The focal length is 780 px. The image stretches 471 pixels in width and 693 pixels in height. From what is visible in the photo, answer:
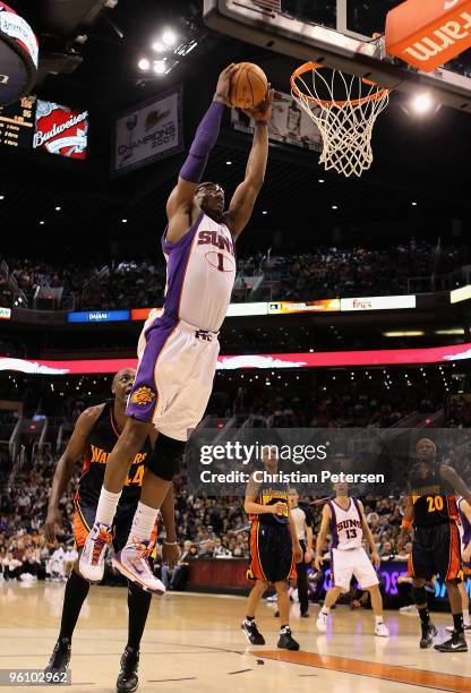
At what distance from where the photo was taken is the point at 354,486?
820 inches

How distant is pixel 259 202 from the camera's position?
27.8 m

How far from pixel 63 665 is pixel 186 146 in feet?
66.1

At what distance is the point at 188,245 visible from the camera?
392cm

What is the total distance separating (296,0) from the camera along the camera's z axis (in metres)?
6.80

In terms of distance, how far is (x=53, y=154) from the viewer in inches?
992

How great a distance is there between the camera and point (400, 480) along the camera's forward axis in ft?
61.7

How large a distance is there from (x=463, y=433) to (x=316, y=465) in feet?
13.6

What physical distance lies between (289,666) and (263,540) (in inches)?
103

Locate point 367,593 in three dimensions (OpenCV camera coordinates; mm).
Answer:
(2278, 4272, 13461)

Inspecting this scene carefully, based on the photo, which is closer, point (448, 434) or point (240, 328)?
point (448, 434)

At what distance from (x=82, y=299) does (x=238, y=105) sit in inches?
1027

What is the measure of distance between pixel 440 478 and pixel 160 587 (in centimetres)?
490

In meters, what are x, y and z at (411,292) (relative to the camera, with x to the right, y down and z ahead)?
(5.79, -1.77, 25.64)

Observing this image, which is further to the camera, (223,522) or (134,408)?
(223,522)

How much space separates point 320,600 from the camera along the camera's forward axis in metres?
14.0

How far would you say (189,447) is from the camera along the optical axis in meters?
22.7

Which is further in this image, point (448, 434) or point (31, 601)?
point (448, 434)

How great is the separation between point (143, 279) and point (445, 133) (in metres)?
12.2

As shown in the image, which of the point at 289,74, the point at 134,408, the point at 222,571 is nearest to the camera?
the point at 134,408

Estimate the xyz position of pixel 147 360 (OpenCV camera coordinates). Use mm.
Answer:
(-432, 70, 3838)

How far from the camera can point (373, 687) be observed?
4.93 m

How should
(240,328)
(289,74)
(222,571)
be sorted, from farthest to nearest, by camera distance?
(240,328)
(289,74)
(222,571)
